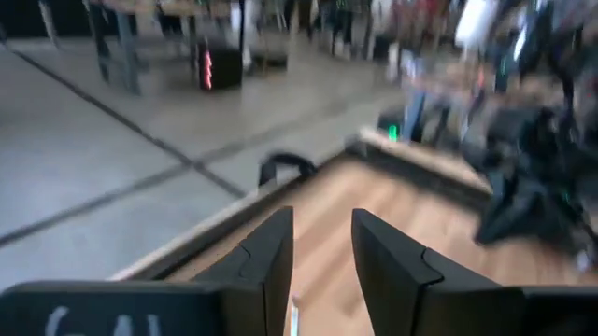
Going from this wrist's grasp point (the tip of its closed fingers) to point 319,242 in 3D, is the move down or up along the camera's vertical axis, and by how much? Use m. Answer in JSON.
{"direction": "down", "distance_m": 0.080}

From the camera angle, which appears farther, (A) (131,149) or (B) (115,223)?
(A) (131,149)

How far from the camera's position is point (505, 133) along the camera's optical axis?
310mm

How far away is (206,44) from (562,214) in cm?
349.2

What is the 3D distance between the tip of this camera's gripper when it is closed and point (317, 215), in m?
0.37

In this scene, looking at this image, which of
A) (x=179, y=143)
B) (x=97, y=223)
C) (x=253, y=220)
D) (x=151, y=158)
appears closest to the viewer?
(x=253, y=220)

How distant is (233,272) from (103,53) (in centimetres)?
404.6

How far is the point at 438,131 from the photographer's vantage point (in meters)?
2.36

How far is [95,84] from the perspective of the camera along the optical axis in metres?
3.20

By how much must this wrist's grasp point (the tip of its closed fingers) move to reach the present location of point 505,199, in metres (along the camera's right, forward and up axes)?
(0.201, 0.201, -0.010)

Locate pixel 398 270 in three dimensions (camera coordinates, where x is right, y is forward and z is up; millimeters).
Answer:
(23, 70, -23)

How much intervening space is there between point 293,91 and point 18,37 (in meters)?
3.27

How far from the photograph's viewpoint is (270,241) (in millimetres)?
76

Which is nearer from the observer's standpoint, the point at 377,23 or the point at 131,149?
the point at 131,149

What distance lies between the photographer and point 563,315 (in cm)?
3.6

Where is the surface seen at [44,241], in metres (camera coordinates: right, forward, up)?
(-1.218, 1.419, -0.333)

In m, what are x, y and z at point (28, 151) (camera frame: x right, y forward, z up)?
(-1.840, 2.019, 0.132)

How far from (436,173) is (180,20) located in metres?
3.56

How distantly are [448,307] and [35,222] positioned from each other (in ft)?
6.59

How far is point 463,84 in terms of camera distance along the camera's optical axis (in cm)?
152.2

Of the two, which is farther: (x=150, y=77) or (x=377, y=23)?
(x=377, y=23)

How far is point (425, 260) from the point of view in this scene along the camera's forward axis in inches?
2.66

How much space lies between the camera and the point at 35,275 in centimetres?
126.7

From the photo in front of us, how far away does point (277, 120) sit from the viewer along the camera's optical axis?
9.936 feet

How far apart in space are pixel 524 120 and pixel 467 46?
75.27 inches

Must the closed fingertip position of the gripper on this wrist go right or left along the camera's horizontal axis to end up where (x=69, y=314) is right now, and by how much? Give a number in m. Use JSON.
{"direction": "left", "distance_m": 0.037}

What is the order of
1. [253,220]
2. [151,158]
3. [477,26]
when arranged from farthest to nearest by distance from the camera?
[151,158] > [477,26] > [253,220]
